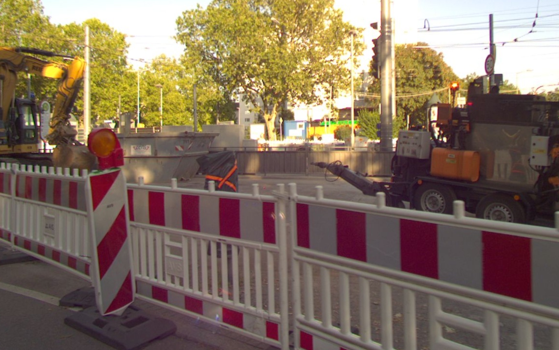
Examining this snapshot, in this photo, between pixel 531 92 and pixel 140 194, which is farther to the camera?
pixel 140 194

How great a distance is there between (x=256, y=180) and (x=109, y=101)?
167 feet

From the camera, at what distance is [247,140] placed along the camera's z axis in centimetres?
1641

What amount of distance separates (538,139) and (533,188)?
748mm

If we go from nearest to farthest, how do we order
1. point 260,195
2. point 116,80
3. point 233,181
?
point 233,181 → point 260,195 → point 116,80

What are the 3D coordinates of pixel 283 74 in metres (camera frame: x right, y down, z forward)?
(0.37, -8.43, 41.31)

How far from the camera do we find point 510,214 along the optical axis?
6.47 m

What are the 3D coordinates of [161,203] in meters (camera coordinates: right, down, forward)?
(-2.51, 0.58, 10.43)

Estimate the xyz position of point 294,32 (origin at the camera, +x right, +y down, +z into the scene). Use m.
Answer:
(1.47, -13.72, 47.25)

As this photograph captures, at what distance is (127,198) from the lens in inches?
456

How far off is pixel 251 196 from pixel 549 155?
675 cm

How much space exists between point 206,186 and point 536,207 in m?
9.28

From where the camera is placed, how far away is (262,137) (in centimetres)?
3320

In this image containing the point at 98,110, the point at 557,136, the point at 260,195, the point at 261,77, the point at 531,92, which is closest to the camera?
the point at 557,136

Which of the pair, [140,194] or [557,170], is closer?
[557,170]

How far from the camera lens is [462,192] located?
7.09m

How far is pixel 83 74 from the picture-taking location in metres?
15.8

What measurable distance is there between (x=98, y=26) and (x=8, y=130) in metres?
51.3

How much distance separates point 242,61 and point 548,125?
37.5 metres

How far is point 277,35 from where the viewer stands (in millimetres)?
49039

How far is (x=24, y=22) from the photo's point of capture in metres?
52.4

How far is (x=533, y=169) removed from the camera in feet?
21.4

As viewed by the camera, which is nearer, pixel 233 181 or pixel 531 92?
pixel 233 181
